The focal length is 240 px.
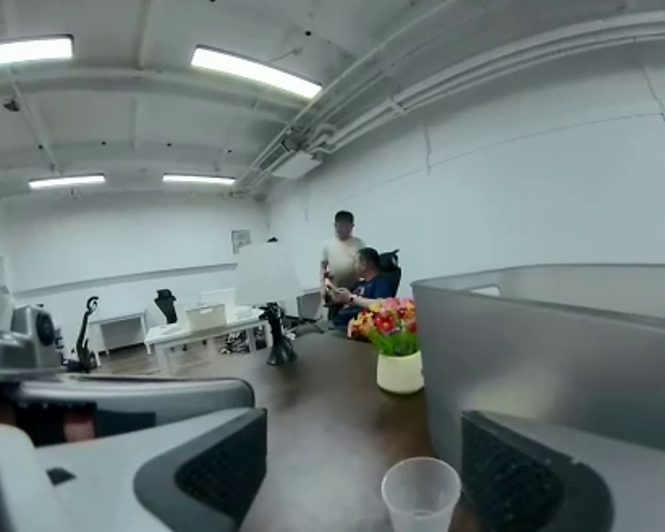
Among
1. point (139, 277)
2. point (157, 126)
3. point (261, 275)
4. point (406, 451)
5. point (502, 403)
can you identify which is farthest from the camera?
point (139, 277)

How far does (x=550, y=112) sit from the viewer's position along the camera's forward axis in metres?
1.586

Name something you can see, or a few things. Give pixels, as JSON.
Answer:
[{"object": "clear cup", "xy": [419, 502]}, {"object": "basket wall", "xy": [638, 350]}]

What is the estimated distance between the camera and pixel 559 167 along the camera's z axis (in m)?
1.607

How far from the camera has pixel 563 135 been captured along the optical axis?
1.529 m

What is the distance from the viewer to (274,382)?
22.47 inches

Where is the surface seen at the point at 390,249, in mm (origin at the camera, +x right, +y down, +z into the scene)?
(768, -222, 3171)

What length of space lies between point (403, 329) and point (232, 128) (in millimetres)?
4237

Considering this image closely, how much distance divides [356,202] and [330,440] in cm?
352.3

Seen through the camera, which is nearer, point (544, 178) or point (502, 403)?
point (502, 403)

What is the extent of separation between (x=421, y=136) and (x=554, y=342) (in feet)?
10.644

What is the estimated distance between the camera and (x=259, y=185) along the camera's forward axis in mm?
5414

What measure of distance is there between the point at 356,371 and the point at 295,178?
4828 millimetres

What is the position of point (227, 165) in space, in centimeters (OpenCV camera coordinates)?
(-194.0, -185.4, 426.6)

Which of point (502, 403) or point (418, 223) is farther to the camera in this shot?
point (418, 223)

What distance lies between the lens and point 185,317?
4.628ft

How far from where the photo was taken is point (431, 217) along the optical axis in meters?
2.692

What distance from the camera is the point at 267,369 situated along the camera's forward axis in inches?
25.96
